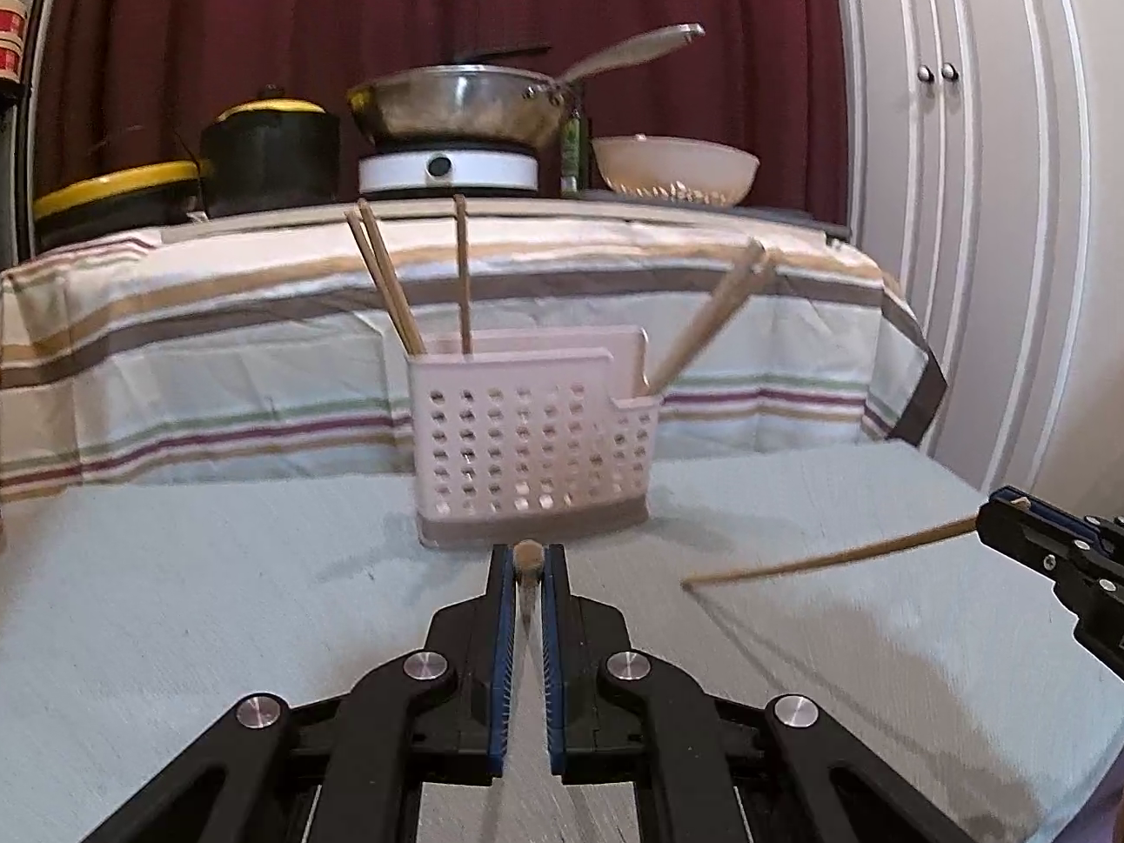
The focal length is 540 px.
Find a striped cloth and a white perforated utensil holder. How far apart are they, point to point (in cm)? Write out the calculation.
Striped cloth: pixel (221, 356), depth: about 51.9 cm
White perforated utensil holder: pixel (530, 435), depth: about 37.2 cm
Difference in the image plane: about 35.0 cm
Depth difference = 51.9 - 37.2 = 14.7 cm
Total distance = sqrt(difference in the image plane^2 + depth difference^2) = sqrt(35.0^2 + 14.7^2) = 38.0 cm
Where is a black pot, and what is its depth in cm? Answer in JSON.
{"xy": [269, 152], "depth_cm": 59.4}
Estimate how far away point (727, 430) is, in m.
0.632
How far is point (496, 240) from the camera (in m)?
0.537
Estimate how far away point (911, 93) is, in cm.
73.0
